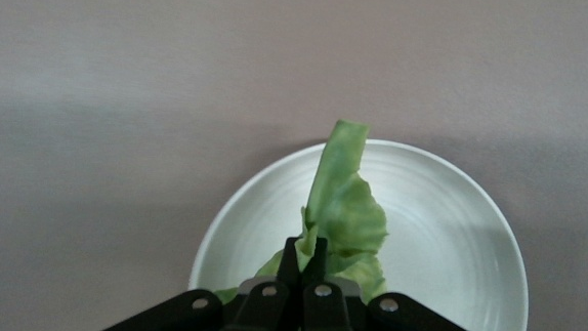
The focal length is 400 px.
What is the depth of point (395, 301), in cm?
11.1
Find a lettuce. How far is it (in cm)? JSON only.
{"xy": [342, 207], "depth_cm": 15.5}
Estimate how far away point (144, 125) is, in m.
0.249
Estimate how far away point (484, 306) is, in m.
0.245
